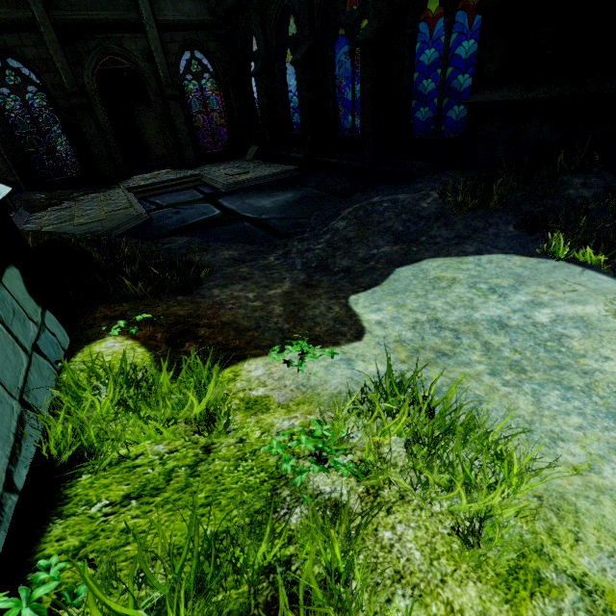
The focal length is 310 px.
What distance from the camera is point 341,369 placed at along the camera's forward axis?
2693mm

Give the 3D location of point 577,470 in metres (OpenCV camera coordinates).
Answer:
(1.53, 0.92, 1.75)

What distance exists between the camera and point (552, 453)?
1861 mm

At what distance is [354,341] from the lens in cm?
317

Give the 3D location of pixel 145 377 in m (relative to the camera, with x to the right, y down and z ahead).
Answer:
(-1.16, 0.50, 2.21)

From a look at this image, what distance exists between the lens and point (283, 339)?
9.87ft

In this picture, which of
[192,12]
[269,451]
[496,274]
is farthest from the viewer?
[192,12]

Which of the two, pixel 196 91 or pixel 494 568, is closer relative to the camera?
pixel 494 568

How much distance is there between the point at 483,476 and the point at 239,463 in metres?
1.25

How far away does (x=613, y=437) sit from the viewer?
1.96 m

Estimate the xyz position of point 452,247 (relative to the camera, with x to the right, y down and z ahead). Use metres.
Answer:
(2.28, -0.95, 4.86)

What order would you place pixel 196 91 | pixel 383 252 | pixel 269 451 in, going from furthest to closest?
pixel 196 91 > pixel 383 252 > pixel 269 451

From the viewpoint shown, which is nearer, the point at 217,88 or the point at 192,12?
the point at 192,12

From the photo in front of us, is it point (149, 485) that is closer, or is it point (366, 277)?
point (149, 485)

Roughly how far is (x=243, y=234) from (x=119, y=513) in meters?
6.63

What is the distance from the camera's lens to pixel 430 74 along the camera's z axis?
18.5m

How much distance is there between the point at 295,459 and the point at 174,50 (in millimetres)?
17131

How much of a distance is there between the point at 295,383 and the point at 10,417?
1.69 metres

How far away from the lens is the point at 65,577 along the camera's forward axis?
111cm

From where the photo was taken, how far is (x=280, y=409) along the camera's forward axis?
2.18 meters

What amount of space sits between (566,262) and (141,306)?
5517 millimetres

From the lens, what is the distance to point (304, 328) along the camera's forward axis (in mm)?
3377

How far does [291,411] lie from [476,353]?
1.96 m
